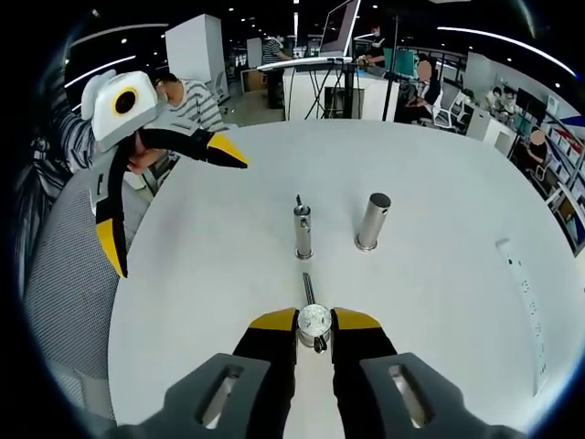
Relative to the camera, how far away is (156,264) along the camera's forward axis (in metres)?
0.189

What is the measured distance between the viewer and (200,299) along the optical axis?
165 mm

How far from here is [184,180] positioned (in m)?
0.302

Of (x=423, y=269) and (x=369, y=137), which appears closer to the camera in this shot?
(x=423, y=269)

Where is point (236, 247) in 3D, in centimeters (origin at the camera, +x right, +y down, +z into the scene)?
(-7.7, 2.6, 20.7)

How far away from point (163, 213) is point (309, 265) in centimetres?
24.5

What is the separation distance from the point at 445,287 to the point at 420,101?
234.4cm

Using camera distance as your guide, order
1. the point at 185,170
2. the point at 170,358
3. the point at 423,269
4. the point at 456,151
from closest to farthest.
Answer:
the point at 170,358 < the point at 423,269 < the point at 185,170 < the point at 456,151

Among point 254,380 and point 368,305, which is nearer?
point 254,380

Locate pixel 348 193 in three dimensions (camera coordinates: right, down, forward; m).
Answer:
(0.061, -0.043, 0.262)

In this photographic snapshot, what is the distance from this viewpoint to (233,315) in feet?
0.516

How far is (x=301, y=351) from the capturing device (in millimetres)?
137

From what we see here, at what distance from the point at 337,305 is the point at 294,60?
1.790 ft

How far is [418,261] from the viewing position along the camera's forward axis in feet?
0.617

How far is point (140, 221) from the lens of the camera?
248 mm

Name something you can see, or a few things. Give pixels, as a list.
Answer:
- white power strip [521, 273]

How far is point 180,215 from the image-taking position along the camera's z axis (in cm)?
24.3

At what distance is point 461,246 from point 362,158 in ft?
0.730
